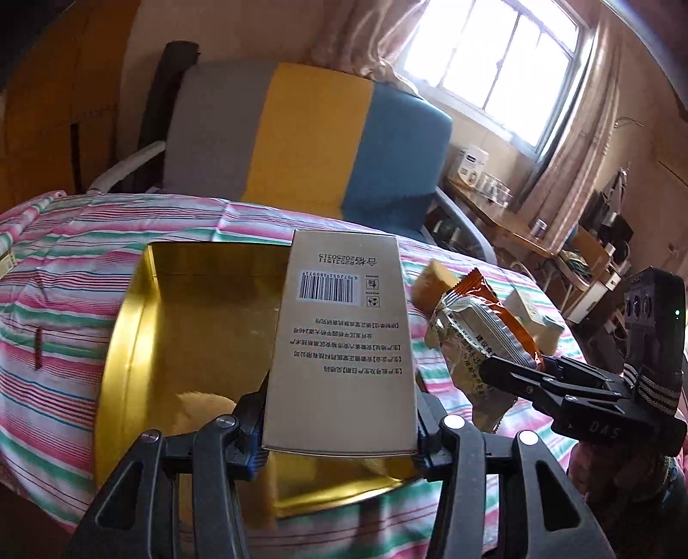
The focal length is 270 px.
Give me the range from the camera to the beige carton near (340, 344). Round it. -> roughly 4 inches
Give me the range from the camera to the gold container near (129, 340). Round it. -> roughly 8 inches
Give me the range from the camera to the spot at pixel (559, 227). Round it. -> roughly 45 inches
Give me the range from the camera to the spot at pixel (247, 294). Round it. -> roughly 12 inches
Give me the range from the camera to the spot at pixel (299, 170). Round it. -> roughly 34 inches
